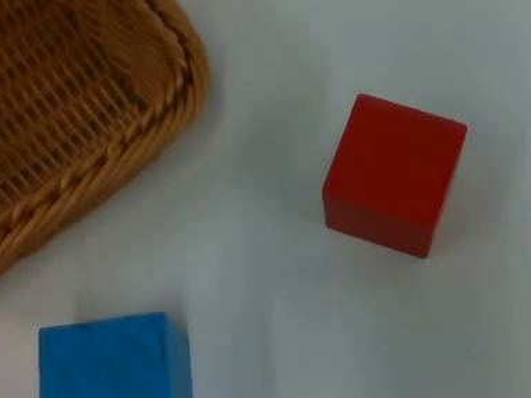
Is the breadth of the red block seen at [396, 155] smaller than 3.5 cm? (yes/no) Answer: No.
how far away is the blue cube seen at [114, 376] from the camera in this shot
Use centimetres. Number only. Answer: 32.7
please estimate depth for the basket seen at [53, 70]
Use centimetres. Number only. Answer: 40.9
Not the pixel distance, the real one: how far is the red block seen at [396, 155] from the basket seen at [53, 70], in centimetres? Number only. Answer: 17.6
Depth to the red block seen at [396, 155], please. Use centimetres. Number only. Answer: 35.5
